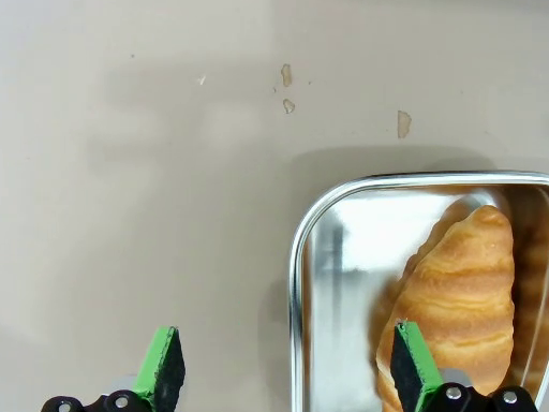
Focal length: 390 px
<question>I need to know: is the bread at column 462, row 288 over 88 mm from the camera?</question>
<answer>Yes</answer>
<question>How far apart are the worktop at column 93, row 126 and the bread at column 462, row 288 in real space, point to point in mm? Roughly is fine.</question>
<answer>About 185 mm</answer>
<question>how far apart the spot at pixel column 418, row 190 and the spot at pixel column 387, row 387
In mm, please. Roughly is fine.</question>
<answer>About 97 mm</answer>
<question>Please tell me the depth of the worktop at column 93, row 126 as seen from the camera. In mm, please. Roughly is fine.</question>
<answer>About 169 mm</answer>
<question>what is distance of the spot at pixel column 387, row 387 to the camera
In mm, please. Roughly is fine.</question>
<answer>About 171 mm</answer>
